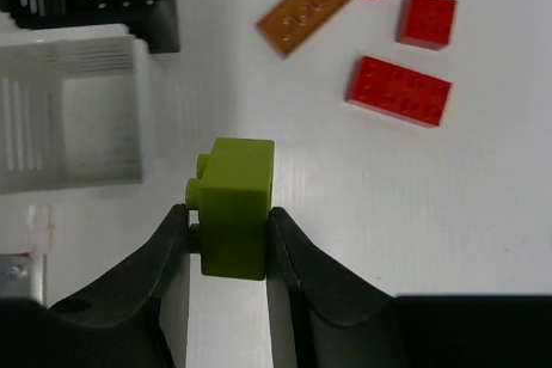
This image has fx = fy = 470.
If the camera moved only as far as the red plastic brick near (391, 89) is away, would it still fall short of the green brick near (230, 190)? No.
Would choosing the green brick near (230, 190) be an error if the request was for whichever of the green brick near (230, 190) and the red plastic brick near (391, 89) is further right in the image? Yes.
If the photo were rotated 90 degrees clockwise, which would be further right: the red plastic brick near (391, 89) or the green brick near (230, 190)? The red plastic brick.
Suppose the red plastic brick near (391, 89) and the green brick near (230, 190) swapped spots. In the image, which side of the green brick near (230, 190) would the red plastic brick near (391, 89) then be on: right or left? Left.
